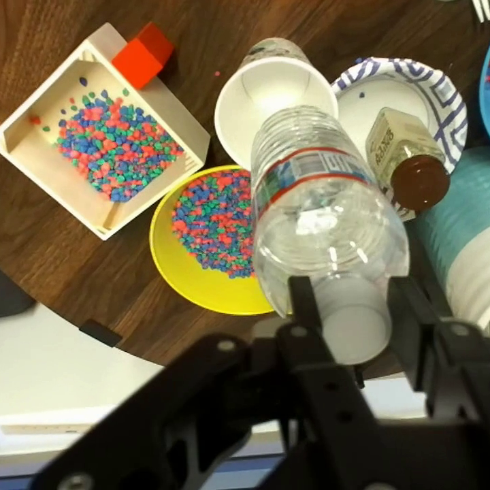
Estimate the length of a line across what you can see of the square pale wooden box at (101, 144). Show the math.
True size ~ 14.4 cm
Opposite edges: (50, 196), (162, 83)
Size in the image = sqrt((162 - 50)**2 + (196 - 83)**2) = 159 px
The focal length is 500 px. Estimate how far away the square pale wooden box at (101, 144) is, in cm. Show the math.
Distance = focal length * true size / size in the image = 500 * 14.4 / 159 = 45.3 cm
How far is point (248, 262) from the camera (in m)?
0.555
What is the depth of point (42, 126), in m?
0.476
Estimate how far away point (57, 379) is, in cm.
113.0
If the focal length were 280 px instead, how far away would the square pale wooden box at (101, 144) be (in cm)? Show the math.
Distance = focal length * true size / size in the image = 280 * 14.4 / 159 = 25.4 cm
